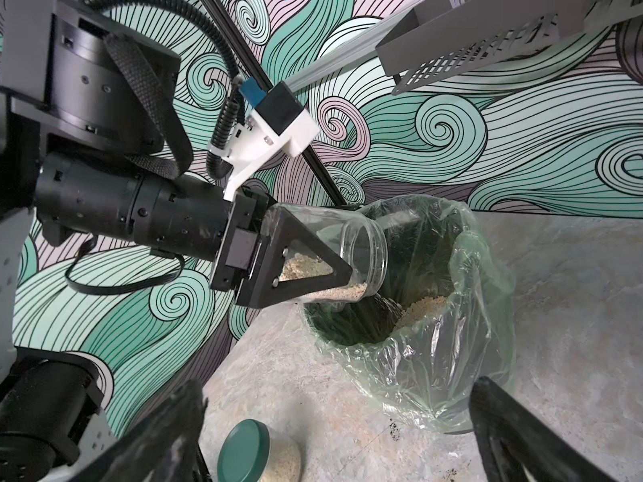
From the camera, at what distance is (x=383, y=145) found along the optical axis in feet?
2.181

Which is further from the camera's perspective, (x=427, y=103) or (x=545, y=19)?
(x=427, y=103)

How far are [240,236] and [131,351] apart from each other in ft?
2.214

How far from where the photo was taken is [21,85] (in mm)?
147

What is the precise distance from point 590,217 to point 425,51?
41.2cm

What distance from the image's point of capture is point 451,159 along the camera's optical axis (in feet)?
1.876

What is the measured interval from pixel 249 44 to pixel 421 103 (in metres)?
0.478

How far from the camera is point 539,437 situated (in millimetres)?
66

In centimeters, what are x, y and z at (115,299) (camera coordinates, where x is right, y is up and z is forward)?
(-46.7, -12.2, 63.1)

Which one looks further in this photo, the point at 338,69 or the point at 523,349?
the point at 338,69

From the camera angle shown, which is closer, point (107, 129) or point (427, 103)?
point (107, 129)

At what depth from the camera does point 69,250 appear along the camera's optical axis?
22.51 inches

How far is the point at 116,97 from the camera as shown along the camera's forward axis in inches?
6.04

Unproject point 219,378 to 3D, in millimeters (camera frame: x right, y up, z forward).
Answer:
(-252, -319, 686)

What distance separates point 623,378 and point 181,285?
0.823 m

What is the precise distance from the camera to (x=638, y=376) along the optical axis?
302mm

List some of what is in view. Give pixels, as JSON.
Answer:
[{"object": "open glass jar", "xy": [362, 246]}]

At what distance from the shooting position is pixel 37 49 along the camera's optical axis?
0.470ft
